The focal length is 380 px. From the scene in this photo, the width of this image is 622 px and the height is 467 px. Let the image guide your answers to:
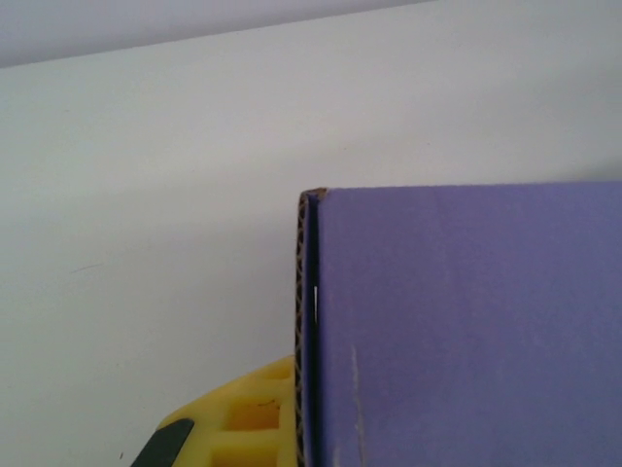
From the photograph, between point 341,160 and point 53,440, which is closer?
point 53,440

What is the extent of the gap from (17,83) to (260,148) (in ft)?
0.79

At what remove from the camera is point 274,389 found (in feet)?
0.24

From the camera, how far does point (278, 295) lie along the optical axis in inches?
9.28

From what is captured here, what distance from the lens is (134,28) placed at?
0.41 metres

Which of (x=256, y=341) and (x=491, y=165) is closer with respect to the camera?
(x=256, y=341)

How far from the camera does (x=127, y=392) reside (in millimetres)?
199

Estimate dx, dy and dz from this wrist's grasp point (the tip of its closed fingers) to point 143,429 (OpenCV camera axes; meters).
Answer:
(-0.085, 0.064, 0.097)

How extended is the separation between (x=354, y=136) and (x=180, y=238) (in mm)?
165

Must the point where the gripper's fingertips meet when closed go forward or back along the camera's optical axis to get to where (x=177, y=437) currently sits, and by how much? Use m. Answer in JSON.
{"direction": "back", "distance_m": 0.034}

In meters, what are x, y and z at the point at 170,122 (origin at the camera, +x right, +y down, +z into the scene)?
(-0.117, -0.095, 0.324)

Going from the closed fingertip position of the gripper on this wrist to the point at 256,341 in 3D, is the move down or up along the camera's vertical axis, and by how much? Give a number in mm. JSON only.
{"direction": "down", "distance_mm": 27}

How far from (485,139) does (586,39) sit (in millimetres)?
245

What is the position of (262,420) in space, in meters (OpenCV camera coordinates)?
(-0.009, 0.036, 0.073)

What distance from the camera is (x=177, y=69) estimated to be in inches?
14.49

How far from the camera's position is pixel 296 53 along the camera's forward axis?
392 mm

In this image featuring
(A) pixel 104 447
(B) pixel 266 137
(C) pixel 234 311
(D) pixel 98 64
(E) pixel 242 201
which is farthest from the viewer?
(D) pixel 98 64

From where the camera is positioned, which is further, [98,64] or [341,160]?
[98,64]

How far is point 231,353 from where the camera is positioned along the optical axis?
213 millimetres

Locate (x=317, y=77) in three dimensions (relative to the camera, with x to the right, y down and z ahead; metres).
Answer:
(0.009, -0.152, 0.370)

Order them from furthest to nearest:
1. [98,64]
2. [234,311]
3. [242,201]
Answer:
[98,64], [242,201], [234,311]

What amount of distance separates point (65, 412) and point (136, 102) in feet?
0.83

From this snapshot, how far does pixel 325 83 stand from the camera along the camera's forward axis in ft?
1.20

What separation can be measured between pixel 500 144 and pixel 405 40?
17.4cm

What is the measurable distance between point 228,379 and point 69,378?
8.5 cm

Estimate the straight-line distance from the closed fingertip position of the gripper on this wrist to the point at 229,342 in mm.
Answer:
135

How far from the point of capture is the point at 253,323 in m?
0.22
